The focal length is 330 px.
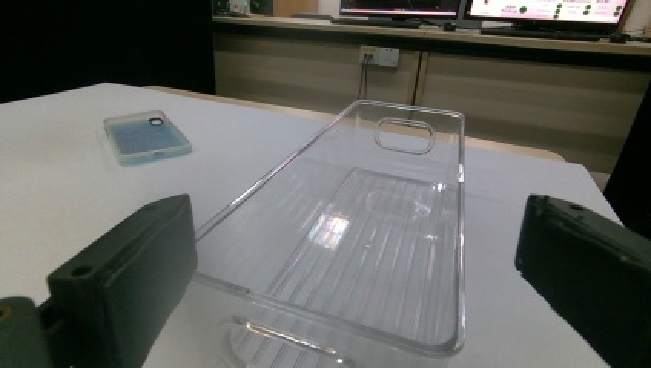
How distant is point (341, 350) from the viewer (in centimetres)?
10.0

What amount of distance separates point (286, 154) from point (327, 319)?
0.303 metres

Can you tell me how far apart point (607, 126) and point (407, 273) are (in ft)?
5.170

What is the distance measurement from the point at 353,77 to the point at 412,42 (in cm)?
30.3

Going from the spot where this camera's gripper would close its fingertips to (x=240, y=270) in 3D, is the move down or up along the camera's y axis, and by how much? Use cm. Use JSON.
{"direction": "down", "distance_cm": 3.7}

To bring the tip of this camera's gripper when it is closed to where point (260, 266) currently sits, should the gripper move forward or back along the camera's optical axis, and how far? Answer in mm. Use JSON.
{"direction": "forward", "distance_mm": 76}

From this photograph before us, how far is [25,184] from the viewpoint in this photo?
0.300 metres

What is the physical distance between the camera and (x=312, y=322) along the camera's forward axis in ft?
0.322

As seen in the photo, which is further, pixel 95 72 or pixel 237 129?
pixel 95 72

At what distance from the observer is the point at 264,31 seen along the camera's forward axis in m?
1.554

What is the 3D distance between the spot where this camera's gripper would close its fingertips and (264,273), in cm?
10.7

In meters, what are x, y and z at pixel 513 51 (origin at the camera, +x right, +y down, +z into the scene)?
(0.691, -0.485, 1.214)

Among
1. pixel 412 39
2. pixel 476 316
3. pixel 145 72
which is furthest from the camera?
pixel 412 39

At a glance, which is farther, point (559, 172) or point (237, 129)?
point (237, 129)

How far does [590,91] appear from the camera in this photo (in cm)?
129.5

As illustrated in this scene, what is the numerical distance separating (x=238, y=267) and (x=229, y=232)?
0.027 m

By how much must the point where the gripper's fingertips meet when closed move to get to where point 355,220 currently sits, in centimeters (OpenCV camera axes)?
(1.6, 2.3, 16.0)

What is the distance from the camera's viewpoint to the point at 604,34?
139.0cm

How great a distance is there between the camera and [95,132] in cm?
41.9

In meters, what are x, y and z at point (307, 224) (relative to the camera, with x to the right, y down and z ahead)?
(-0.013, 0.031, 0.252)

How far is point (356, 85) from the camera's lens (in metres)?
1.555

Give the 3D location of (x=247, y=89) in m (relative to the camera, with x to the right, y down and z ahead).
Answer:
(-0.401, -0.489, 1.736)

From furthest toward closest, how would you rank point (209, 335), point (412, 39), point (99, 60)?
point (412, 39) → point (99, 60) → point (209, 335)

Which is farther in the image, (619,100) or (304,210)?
(619,100)

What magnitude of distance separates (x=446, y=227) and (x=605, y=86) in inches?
57.68

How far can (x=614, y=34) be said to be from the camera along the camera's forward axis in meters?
1.278

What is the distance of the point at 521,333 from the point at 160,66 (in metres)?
1.363
